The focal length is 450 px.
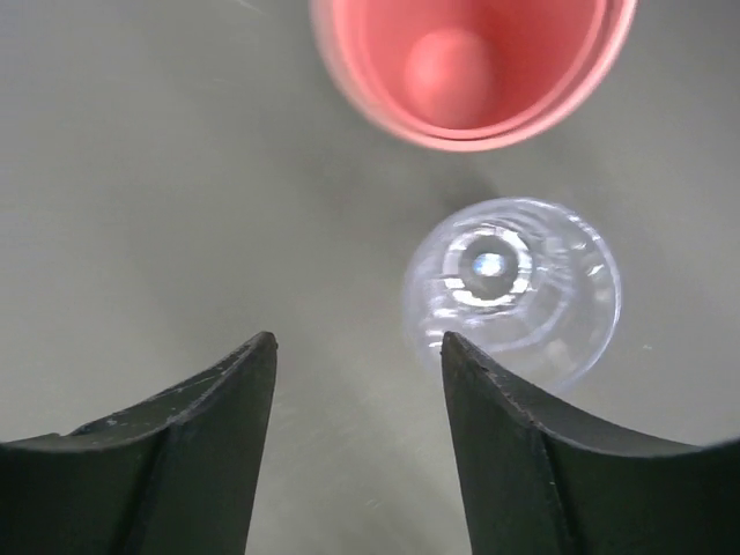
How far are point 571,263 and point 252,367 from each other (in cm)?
21.5

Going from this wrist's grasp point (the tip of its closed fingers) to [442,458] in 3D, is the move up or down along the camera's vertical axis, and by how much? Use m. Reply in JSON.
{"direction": "down", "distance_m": 0.098}

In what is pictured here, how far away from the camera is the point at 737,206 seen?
0.811 ft

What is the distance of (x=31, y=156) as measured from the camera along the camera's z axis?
1.022 feet

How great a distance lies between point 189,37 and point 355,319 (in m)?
0.205

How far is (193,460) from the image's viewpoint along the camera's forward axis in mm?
77

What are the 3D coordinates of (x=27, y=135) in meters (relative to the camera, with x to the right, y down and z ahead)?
(-0.237, -0.100, 0.309)

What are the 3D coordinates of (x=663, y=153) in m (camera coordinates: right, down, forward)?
(0.163, -0.071, 0.249)

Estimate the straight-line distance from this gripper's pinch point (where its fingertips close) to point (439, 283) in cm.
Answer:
14.1

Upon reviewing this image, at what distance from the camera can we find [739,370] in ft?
0.859

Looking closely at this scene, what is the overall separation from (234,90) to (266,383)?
8.56 inches

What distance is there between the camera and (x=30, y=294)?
0.331 meters

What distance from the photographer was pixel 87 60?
29.3 cm

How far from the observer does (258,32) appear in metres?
0.272

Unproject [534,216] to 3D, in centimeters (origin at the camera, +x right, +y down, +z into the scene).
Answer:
(9.7, -3.8, 26.5)

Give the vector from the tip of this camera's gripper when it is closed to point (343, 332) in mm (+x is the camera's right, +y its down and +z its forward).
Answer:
(-13, 13, 148)

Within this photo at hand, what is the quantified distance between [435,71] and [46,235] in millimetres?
289

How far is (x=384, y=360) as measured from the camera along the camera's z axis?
11.64 inches

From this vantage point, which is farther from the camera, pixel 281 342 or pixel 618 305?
pixel 281 342

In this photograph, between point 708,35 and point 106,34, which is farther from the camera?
point 106,34

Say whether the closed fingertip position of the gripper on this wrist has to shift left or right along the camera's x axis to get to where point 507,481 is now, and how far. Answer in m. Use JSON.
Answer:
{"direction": "right", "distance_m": 0.029}

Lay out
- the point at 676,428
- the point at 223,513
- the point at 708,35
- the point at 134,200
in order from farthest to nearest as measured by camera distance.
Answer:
the point at 134,200 > the point at 676,428 > the point at 708,35 > the point at 223,513

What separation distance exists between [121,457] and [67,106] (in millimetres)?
332

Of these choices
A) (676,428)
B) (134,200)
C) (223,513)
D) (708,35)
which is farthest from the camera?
(134,200)

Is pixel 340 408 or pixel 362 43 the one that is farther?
pixel 340 408

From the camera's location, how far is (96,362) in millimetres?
332

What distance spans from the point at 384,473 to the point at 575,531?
0.268m
